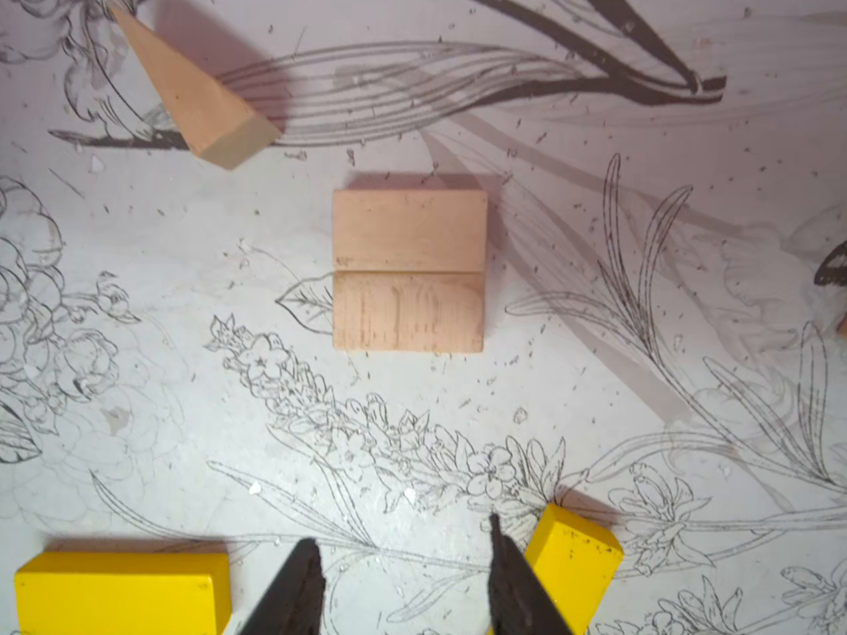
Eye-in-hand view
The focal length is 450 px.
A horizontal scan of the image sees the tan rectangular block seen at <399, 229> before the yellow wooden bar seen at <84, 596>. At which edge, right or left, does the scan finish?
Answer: Left
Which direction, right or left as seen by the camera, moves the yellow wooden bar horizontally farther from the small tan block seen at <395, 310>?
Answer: Left
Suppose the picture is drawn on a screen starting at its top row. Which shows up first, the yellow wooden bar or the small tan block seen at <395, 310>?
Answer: The small tan block
